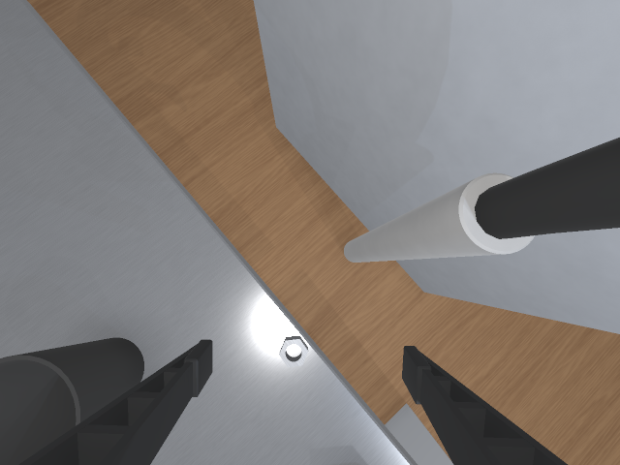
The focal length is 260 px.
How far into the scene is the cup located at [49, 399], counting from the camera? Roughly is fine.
The cup located at [49, 399] sits about 230 millimetres away.
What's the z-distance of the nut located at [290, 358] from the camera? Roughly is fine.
The depth is 266 millimetres.
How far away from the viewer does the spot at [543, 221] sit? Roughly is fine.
Depth: 207 millimetres.
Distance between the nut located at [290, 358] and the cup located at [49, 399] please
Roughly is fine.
They're about 213 millimetres apart.
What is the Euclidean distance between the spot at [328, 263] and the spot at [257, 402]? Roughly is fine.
That's roughly 778 millimetres.
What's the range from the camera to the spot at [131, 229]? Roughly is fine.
Looks like 285 millimetres.
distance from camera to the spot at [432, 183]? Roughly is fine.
The spot at [432, 183] sits about 512 millimetres away.
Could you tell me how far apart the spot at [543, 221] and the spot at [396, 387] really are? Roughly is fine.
I get 987 millimetres.
